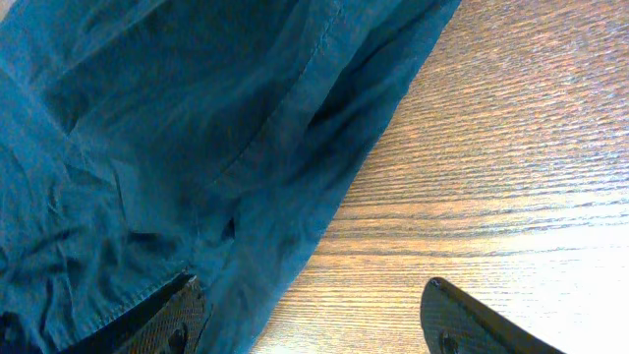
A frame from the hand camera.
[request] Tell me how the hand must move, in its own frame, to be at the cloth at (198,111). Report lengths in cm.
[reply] left: 7, then up: 2, then forward: 13
